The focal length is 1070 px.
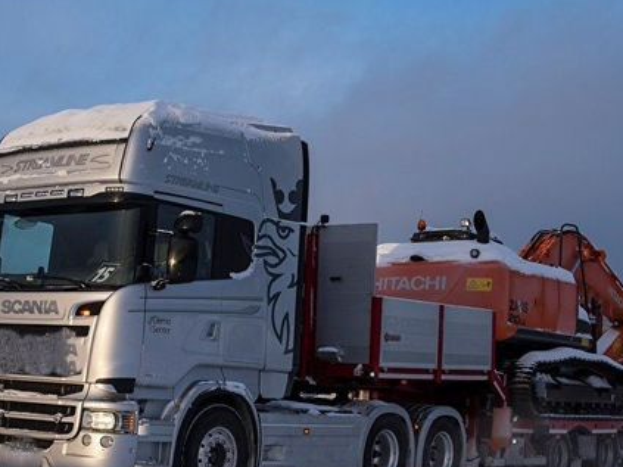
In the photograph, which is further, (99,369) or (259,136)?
(259,136)

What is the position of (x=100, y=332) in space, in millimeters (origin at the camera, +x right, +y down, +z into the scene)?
(-1930, 904, 9746)

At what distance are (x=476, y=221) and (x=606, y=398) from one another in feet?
13.2

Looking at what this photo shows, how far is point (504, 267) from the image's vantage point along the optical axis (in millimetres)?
15193

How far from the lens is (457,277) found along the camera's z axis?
50.3 feet

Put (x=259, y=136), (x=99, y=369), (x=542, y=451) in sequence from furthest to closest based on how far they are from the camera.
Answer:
(x=542, y=451)
(x=259, y=136)
(x=99, y=369)

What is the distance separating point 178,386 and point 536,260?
9.71m

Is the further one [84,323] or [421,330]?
[421,330]

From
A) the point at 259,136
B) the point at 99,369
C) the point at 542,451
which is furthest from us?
the point at 542,451

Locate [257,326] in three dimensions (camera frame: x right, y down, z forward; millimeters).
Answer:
(-573, 974, 11198)

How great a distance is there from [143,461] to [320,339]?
3327 millimetres

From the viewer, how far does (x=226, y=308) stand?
1084 centimetres

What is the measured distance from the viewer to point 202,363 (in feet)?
34.5

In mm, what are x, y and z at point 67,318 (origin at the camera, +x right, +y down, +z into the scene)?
(-2278, 796, 9905)

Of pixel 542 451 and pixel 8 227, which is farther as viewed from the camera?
pixel 542 451

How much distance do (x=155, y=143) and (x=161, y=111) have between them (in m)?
0.43

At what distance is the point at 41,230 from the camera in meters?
10.7

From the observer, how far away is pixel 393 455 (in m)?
13.0

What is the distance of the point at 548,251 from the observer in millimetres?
18493

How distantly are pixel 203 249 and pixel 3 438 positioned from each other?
2716 millimetres

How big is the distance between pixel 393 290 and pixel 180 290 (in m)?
6.12

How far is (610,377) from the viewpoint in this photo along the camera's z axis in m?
17.6

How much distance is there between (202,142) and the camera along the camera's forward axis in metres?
11.0
